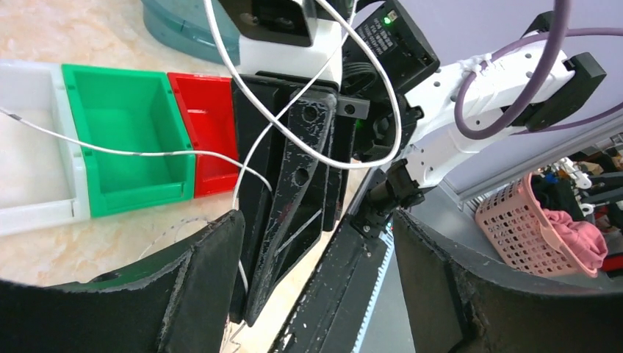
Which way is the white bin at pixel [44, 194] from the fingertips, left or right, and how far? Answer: left by 31.9 cm
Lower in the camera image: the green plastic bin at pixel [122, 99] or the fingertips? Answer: the fingertips
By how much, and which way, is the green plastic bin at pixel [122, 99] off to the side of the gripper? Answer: left by 27.7 cm
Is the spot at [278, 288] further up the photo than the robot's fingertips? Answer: no
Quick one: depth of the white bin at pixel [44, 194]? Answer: 36.7 cm
